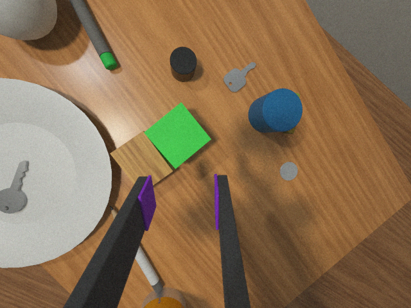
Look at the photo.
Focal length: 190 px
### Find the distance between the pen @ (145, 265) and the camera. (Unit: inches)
About 8.9 inches from the camera.

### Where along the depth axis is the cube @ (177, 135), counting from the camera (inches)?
It's 7.2 inches away.

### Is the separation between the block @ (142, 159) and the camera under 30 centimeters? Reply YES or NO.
YES

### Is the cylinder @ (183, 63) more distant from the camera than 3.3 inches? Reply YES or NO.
YES

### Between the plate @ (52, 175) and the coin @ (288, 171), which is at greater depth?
Probably the coin.

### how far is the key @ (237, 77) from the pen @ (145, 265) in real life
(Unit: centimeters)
~24.6 centimeters

